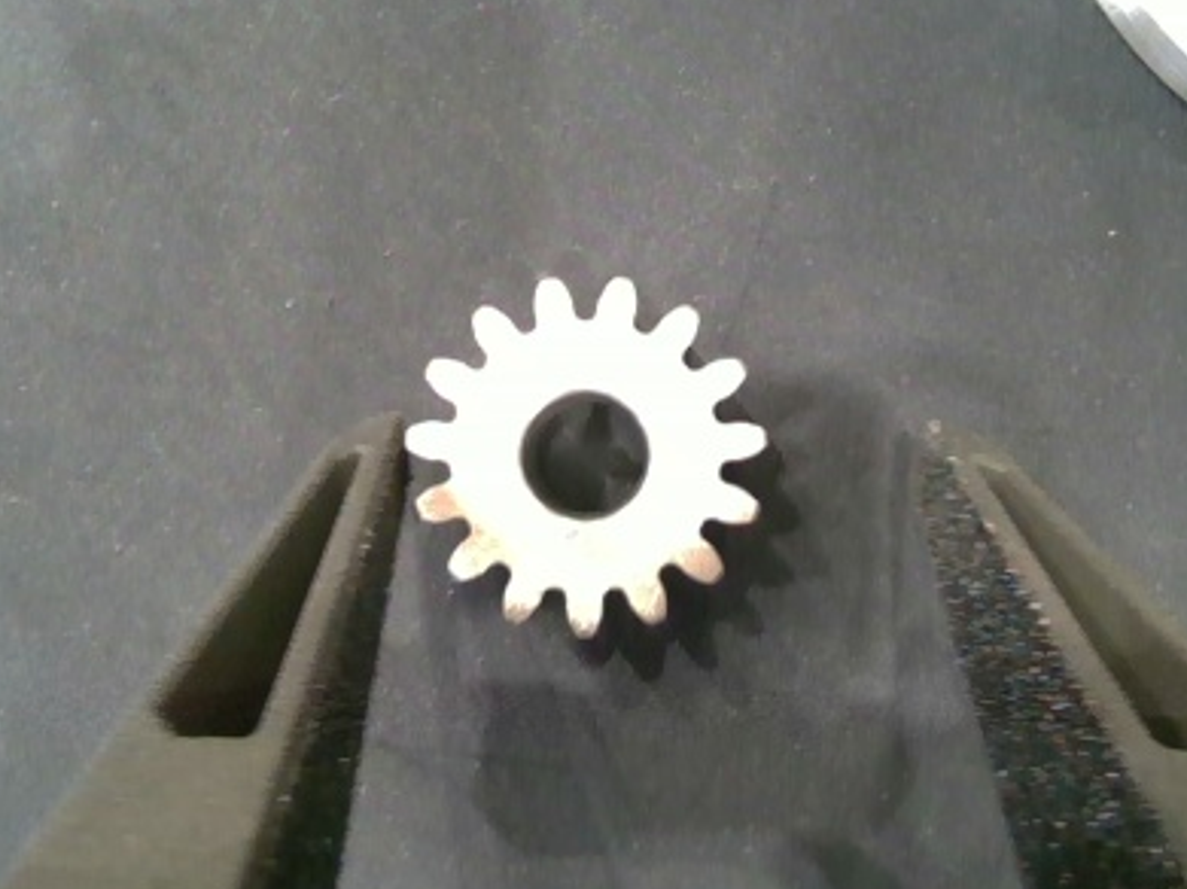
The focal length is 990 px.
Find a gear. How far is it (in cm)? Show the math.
Location: (573, 552)
Edge pixels: (533, 328), (659, 619)
Size in the image = sqrt((659 - 533)^2 + (619 - 328)^2) = 317 px
Real size: about 3.7 cm
Distance = focal length * real size / size in the image = 990 * 3.7 / 317 = 11.6 cm
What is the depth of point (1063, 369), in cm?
14.2
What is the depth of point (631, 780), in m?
0.144
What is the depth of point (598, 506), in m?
0.142
